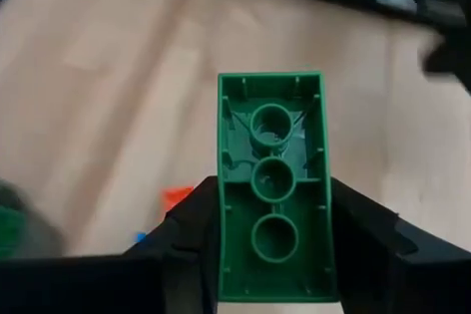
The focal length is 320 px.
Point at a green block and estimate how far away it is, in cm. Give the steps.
Location: (273, 172)
Edge pixels: (219, 187), (329, 186)
Size in the image = √((329 − 219)² + (187 − 186)²) = 110 px
True size ≈ 3.1 cm
Depth = focal length × true size ÷ size in the image = 320 × 3.1 ÷ 110 = 9.0 cm
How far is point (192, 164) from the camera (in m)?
0.270
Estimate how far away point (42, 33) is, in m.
0.310
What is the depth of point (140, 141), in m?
0.274
